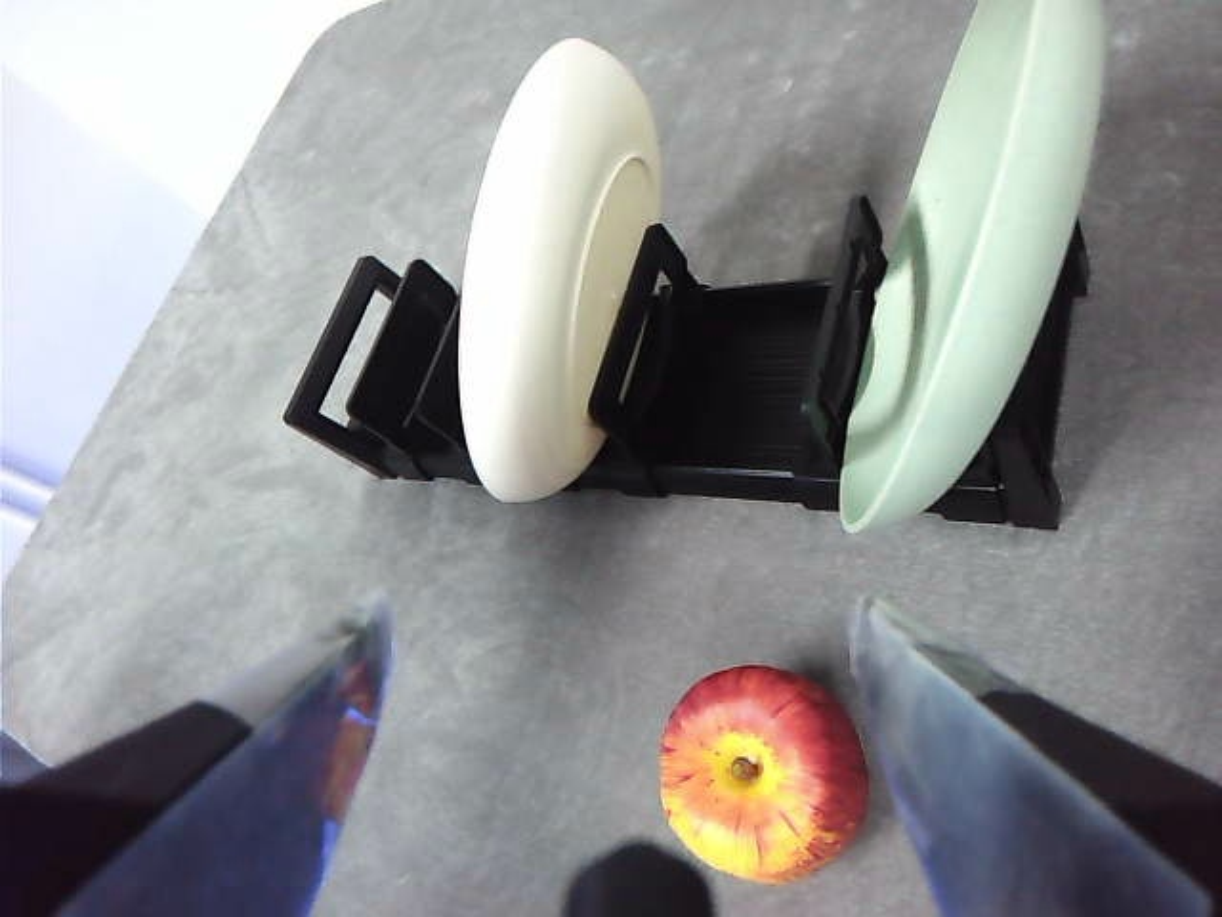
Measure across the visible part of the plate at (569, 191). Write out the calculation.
True span: about 18.2 cm
Edges: (496, 498), (606, 53)
Span in the image = sqrt((606 - 496)^2 + (498 - 53)^2) = 458 px
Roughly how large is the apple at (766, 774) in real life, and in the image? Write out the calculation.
True span: about 6.9 cm
Edges: (661, 774), (865, 774)
Span in the image = 865 - 661 = 204 px
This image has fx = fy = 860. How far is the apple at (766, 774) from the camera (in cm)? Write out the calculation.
Distance = focal length * true span / span in the image = 860 * 6.9 / 204 = 29.1 cm
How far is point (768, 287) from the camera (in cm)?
43.3
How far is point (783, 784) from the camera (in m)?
0.279
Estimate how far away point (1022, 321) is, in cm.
21.9
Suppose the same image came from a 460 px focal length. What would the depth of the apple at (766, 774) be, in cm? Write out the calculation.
Distance = focal length * true span / span in the image = 460 * 6.9 / 204 = 15.6 cm
